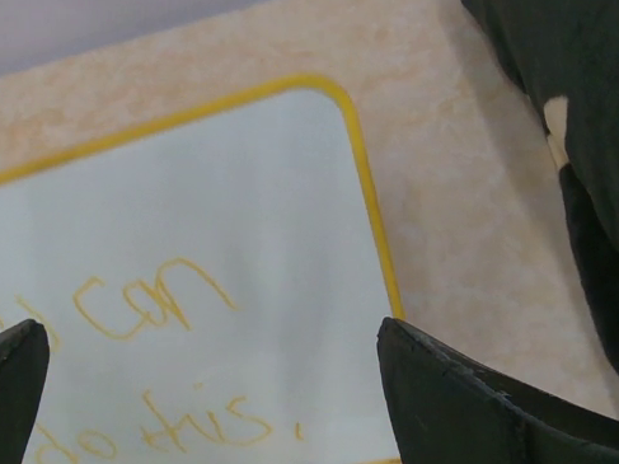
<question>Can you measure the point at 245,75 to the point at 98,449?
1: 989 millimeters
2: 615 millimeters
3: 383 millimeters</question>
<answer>3</answer>
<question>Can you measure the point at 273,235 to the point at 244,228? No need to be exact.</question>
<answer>15 millimeters</answer>
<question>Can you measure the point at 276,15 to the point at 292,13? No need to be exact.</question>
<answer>18 millimeters</answer>
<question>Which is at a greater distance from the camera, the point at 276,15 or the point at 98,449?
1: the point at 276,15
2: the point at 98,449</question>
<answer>1</answer>
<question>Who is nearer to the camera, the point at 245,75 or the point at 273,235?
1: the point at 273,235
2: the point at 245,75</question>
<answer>1</answer>
